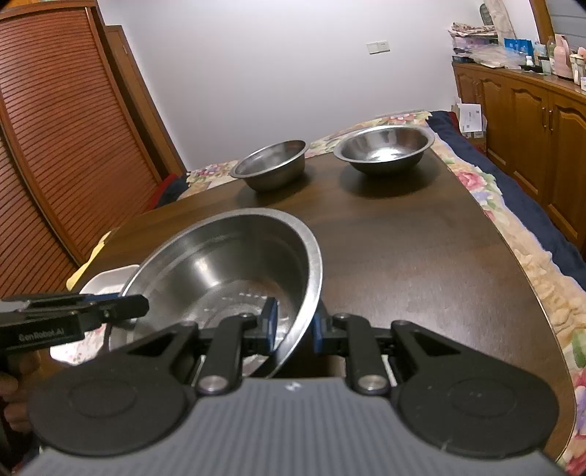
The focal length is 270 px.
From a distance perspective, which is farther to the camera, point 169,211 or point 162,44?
point 162,44

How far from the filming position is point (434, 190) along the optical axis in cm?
26.3

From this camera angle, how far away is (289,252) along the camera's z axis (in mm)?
180

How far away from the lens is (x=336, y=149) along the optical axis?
341mm

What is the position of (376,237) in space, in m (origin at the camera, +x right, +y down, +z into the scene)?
(0.074, -0.003, 0.239)

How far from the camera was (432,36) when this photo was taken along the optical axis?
142.9 cm

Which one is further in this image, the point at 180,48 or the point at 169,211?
the point at 180,48

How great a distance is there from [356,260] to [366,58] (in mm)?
2064

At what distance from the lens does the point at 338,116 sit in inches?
78.36

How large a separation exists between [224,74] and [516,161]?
2197 millimetres

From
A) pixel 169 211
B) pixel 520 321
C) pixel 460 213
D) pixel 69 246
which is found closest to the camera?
pixel 520 321

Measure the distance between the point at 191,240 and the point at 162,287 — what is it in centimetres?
4.6

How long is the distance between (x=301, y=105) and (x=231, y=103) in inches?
23.06

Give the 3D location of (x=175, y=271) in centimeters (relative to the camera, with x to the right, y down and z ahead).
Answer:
(-9.8, 2.5, 20.5)

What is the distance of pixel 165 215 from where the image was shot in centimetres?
48.6

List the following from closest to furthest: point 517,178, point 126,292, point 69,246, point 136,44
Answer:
1. point 126,292
2. point 69,246
3. point 517,178
4. point 136,44

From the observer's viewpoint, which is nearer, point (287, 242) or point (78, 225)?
point (287, 242)

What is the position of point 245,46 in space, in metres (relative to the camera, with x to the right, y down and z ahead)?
(-0.391, -1.523, 1.695)

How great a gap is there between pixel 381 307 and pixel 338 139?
4.170 ft

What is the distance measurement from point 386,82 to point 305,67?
0.64m

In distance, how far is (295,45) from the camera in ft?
5.49

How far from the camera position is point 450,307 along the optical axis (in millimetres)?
157

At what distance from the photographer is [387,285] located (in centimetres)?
19.4
